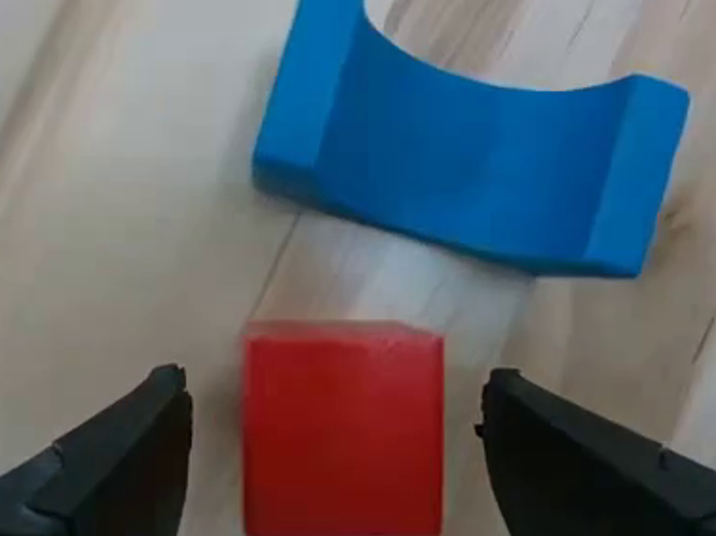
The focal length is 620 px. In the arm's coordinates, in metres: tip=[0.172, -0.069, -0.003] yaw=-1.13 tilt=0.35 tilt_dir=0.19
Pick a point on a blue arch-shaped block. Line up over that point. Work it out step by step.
Blue arch-shaped block: pixel (468, 130)
Spot straight below the gripper: (338, 395)
Offset right in the image ≈ 0.020 m
Offset up in the image ≈ 0.045 m
Image right, in the arm's axes = (cos(yaw), sin(yaw)) = (cos(-1.13), sin(-1.13)) = (0.427, -0.904)
Image up, in the arm's axes = (-sin(yaw), cos(yaw)) = (0.904, 0.427)
Move = offset right · image right + offset up · image up = 0.020 · (0.427, -0.904) + 0.045 · (0.904, 0.427) = (0.049, 0.001) m
New position = tip + move = (0.172, -0.069) + (0.049, 0.001) = (0.221, -0.068) m
Distance to move = √(0.049² + 0.001²) = 0.049 m
Lined up already (within 0.02 m)? 0.049 ≥ 0.02, so no
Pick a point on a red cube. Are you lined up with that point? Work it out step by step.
Red cube: pixel (342, 430)
Spot straight below the gripper: (338, 395)
Offset right in the image ≈ -0.004 m
Offset up in the image ≈ -0.001 m
Image right, in the arm's axes = (cos(yaw), sin(yaw)) = (cos(-1.13), sin(-1.13)) = (0.427, -0.904)
Image up, in the arm's axes = (-sin(yaw), cos(yaw)) = (0.904, 0.427)
Move = offset right · image right + offset up · image up = -0.004 · (0.427, -0.904) + (-0.001) · (0.904, 0.427) = (-0.003, 0.003) m
New position = tip + move = (0.172, -0.069) + (-0.003, 0.003) = (0.169, -0.066) m
Distance to move = √((-0.003)² + 0.003²) = 0.004 m
Lined up (within 0.02 m)? 0.004 < 0.02, so yes
